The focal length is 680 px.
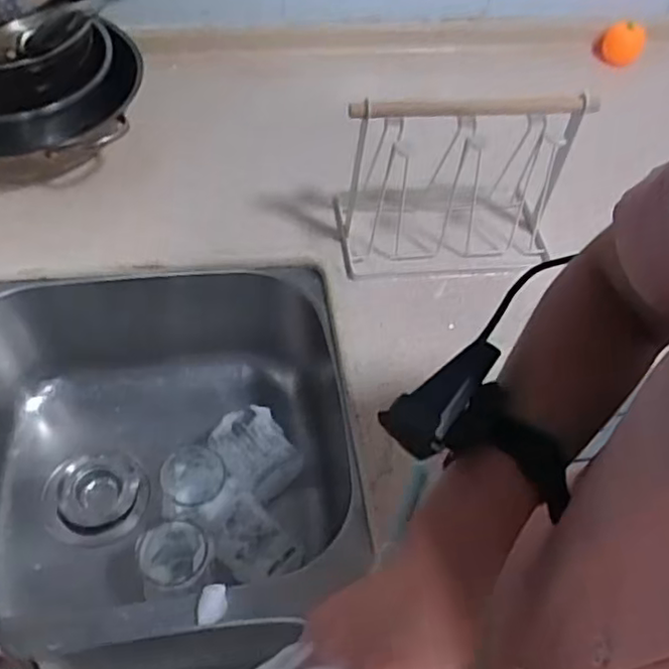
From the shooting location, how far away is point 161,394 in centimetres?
82.9

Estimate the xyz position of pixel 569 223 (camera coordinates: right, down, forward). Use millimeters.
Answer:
(393, -186, 1135)

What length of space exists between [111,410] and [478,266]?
46.4cm

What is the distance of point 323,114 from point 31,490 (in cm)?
63.1

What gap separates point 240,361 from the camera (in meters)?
0.85

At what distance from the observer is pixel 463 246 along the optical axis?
768 mm

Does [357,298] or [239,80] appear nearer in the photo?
[357,298]

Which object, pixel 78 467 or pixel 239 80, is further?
pixel 239 80

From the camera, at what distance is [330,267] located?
28.85 inches

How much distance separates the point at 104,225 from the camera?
759mm

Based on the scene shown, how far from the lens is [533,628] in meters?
0.36

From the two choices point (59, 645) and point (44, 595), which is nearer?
point (59, 645)

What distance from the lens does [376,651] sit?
30.4 centimetres

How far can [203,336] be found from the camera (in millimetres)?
867

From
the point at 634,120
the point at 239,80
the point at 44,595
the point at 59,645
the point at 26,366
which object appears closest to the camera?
the point at 59,645

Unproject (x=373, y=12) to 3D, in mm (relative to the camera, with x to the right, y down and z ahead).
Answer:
(62, -514, 1085)

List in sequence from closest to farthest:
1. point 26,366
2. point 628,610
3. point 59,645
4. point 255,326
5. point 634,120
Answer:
point 628,610, point 59,645, point 26,366, point 255,326, point 634,120

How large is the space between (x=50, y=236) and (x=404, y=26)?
627 mm

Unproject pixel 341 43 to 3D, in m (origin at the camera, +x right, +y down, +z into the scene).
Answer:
(0.010, -0.428, 0.999)

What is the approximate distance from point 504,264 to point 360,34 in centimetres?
46.6

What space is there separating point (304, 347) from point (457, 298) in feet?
0.70

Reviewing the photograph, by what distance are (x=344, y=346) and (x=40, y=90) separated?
45.9 cm

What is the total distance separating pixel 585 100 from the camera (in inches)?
25.92
